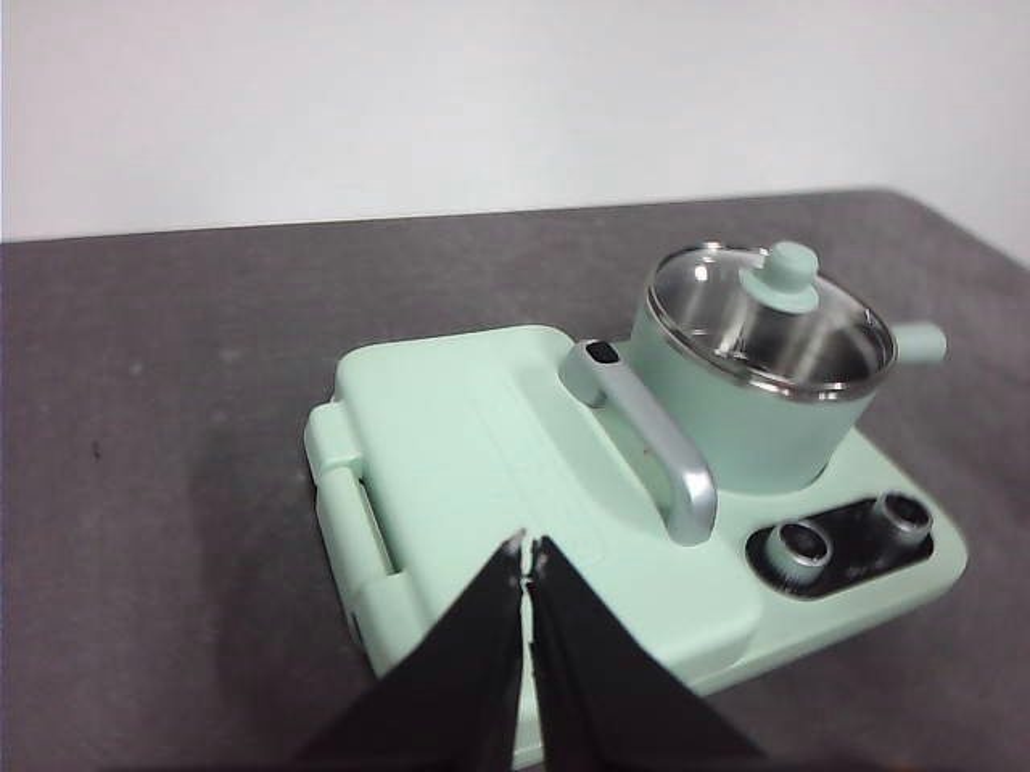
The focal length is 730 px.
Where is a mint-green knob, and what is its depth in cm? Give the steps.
Location: (781, 282)
Endpoints: (741, 277), (815, 277)
Apparent span = 815 − 741 = 74 px
Physical span ≈ 4.4 cm
Depth = focal length × physical span / apparent span = 730 × 4.4 / 74 = 43.4 cm
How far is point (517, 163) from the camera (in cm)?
80.5
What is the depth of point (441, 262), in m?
0.722
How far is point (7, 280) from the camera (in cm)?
58.7
